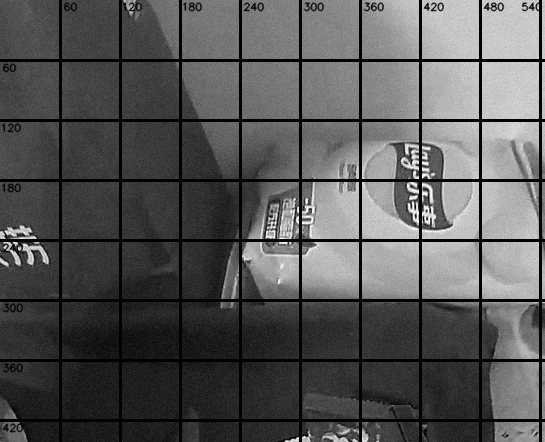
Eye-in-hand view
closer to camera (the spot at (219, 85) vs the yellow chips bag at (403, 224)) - the yellow chips bag at (403, 224)
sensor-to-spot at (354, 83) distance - 29.1 cm
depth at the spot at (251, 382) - 24.3 cm
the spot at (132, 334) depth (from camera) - 25.9 cm
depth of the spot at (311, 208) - 26.6 cm
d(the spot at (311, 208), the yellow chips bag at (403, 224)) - 4.9 cm
